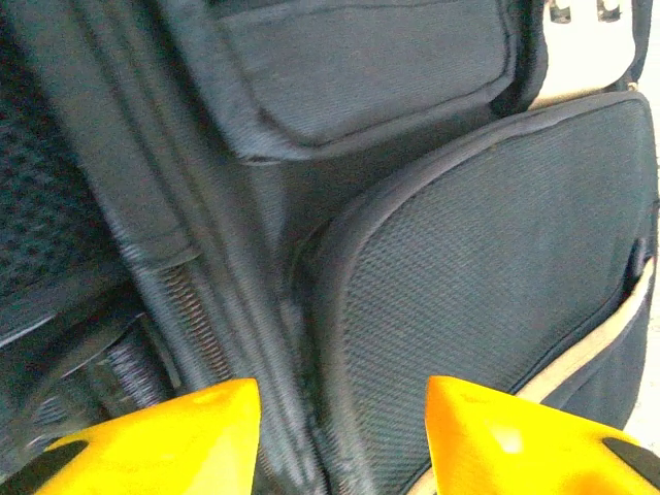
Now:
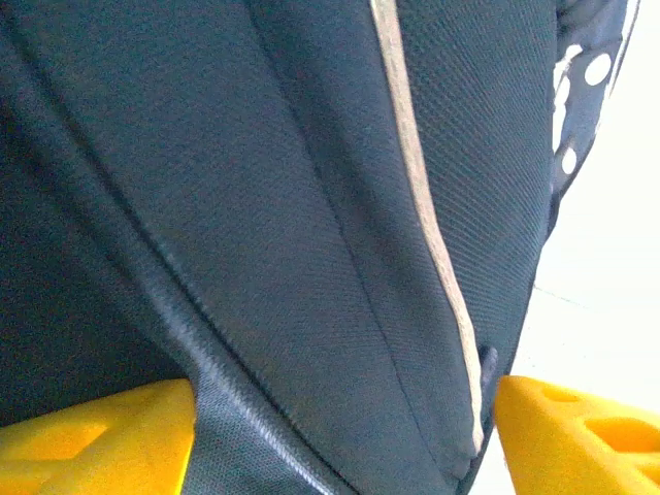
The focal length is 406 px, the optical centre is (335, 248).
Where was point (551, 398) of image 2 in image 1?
on the gripper
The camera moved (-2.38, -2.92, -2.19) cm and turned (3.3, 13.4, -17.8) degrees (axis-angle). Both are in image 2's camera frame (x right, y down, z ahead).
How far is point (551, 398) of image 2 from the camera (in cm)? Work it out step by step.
Same point in image 1: it moves with the camera, so can't triangulate
Depth ≈ 7.7 cm
